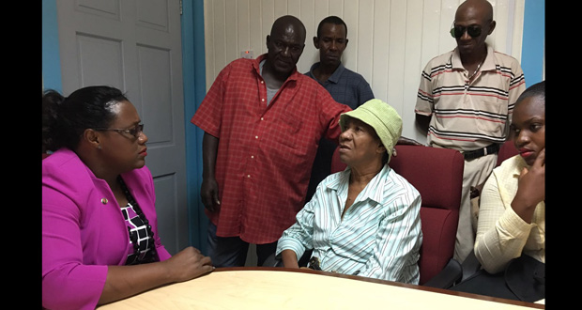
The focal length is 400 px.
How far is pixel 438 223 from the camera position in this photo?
155 cm

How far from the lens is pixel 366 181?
5.35ft

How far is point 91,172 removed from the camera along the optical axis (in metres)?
1.15

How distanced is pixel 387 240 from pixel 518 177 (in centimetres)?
49

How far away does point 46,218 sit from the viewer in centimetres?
96

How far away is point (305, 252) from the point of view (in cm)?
171

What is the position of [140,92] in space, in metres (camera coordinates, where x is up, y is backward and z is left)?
(0.39, -2.49, 0.95)

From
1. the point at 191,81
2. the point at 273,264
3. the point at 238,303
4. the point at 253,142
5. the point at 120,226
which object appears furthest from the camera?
the point at 191,81

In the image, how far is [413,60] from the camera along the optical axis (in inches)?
90.1

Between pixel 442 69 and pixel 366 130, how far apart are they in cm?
74

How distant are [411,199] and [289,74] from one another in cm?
98

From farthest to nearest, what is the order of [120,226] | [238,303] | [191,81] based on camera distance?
[191,81], [120,226], [238,303]

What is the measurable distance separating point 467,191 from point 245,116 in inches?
46.0

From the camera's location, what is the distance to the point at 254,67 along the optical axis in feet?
6.76

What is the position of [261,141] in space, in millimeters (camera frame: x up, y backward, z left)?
(69, -1996, 149)

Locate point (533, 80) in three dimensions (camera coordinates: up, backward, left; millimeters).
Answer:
(377, -1995, -1225)

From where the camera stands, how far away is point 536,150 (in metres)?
1.20

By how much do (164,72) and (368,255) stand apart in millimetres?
1885

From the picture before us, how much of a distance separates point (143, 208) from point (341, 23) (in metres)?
1.55

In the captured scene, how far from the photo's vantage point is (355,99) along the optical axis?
89.4 inches

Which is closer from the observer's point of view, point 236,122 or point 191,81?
point 236,122

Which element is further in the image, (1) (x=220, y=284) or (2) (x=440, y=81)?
(2) (x=440, y=81)

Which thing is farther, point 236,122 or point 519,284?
point 236,122
